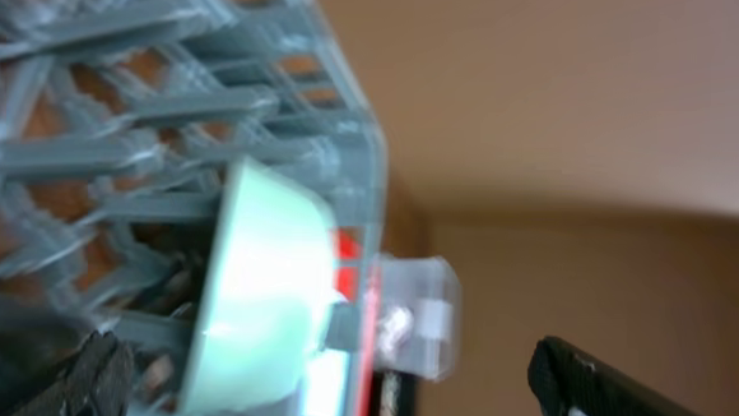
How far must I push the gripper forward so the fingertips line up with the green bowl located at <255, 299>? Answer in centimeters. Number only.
5.1
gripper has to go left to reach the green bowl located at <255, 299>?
Yes
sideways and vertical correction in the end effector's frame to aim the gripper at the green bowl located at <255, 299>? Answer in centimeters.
left 2.8, down 2.3
